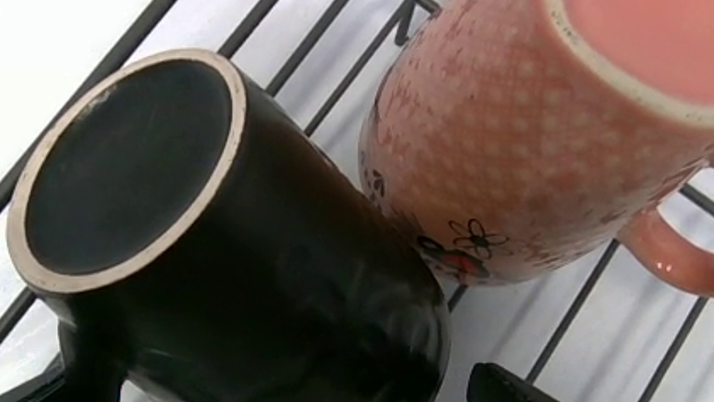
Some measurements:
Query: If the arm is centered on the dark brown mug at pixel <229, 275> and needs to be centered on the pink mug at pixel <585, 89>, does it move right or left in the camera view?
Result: right
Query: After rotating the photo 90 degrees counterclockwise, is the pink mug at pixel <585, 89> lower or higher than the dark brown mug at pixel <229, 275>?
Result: higher
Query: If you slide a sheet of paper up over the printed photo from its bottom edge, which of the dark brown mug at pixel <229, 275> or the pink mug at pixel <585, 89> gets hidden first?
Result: the dark brown mug
